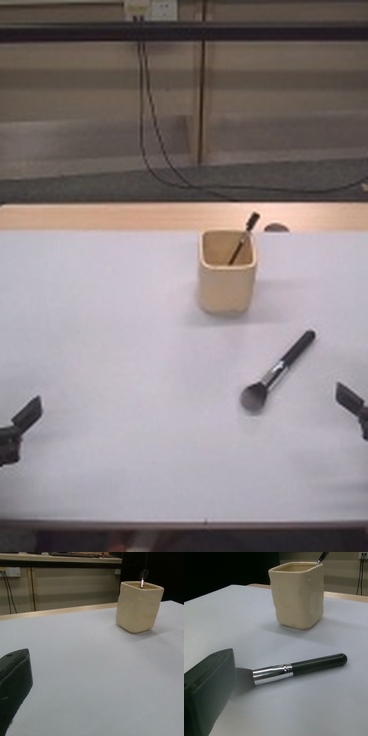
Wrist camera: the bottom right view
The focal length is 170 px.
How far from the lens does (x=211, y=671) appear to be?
0.215 feet

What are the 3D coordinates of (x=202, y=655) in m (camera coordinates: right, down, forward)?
(-0.126, 0.020, 0.305)

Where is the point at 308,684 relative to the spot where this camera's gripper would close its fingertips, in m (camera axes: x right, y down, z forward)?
(0.018, 0.045, 0.100)

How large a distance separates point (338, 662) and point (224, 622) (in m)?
0.29

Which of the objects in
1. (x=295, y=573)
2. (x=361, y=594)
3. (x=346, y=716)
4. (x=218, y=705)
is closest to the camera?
(x=218, y=705)

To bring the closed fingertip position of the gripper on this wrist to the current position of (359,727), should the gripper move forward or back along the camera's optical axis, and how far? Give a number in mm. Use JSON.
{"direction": "forward", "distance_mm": 43}

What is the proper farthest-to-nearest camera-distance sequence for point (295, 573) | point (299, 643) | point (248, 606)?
point (248, 606) → point (299, 643) → point (295, 573)

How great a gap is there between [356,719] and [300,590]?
0.664ft

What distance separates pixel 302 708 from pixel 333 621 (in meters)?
0.21

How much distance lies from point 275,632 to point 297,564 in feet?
0.47

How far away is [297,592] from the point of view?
0.27 metres

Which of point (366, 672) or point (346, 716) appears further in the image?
point (366, 672)

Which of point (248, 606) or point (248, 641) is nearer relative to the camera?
point (248, 641)

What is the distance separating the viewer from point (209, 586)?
1.12 meters

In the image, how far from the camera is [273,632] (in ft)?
1.09

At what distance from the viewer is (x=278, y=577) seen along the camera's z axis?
0.925 ft

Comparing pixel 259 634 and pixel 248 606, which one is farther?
pixel 248 606

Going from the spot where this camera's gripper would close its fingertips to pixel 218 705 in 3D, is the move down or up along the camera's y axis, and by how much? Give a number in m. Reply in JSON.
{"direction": "down", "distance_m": 0.019}

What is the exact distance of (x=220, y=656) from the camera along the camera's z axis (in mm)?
75

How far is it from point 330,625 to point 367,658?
0.11 meters

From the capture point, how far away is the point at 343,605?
15.14 inches

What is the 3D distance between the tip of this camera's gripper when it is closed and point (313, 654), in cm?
15.0

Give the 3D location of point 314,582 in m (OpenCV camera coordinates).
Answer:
(0.066, -0.106, 0.278)

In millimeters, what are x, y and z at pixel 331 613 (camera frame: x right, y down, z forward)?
(124, -68, 360)

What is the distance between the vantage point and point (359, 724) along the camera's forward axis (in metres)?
0.15

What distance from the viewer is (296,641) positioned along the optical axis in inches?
11.49

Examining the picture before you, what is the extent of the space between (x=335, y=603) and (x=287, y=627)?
0.16 meters
